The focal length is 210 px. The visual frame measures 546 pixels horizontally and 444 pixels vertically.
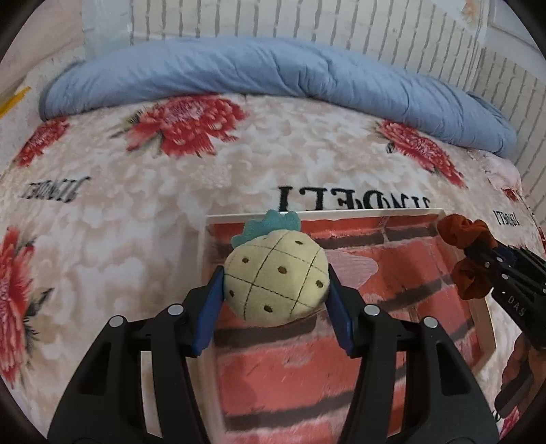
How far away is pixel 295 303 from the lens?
94 mm

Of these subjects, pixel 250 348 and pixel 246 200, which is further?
pixel 246 200

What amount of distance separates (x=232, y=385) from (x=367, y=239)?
0.207m

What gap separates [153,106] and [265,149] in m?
0.344

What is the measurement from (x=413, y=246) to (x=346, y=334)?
0.230 meters

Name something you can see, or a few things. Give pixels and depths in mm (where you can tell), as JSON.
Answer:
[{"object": "floral blanket", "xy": [102, 222], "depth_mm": 199}, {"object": "plush pineapple", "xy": [276, 280], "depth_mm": 98}, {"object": "white-rimmed tray", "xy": [485, 321]}, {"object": "scrunchie", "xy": [473, 279]}]

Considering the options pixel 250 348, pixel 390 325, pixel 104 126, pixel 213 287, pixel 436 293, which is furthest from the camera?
pixel 104 126

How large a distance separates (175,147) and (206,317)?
30.4 centimetres

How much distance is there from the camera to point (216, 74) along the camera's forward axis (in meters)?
0.413

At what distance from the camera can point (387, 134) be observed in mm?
446

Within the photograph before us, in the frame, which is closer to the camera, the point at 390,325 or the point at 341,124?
the point at 390,325

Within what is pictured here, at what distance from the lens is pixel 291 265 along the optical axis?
4.00 inches

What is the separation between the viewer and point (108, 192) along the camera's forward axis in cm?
22.9

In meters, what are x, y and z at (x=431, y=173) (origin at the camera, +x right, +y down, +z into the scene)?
(0.346, -0.096, 0.357)

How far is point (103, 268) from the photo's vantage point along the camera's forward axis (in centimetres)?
16.6

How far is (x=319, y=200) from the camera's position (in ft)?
0.864

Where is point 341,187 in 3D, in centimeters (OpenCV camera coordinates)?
(9.7, -4.2, 28.5)

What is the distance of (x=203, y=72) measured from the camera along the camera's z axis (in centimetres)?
40.5
